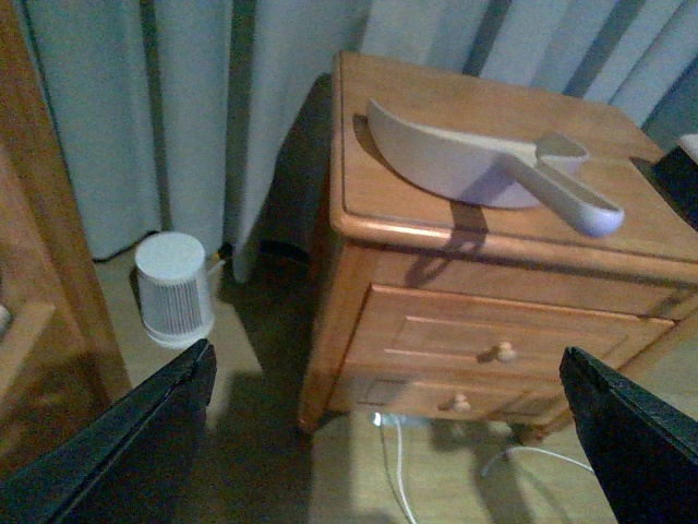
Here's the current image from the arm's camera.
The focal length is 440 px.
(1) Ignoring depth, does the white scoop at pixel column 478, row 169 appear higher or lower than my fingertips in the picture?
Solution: higher
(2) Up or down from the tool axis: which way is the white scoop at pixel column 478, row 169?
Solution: down
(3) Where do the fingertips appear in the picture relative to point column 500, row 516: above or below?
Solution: above
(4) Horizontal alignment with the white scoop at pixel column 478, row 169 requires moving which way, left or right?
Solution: right
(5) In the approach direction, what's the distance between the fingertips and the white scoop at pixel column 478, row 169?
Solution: about 0.291 metres
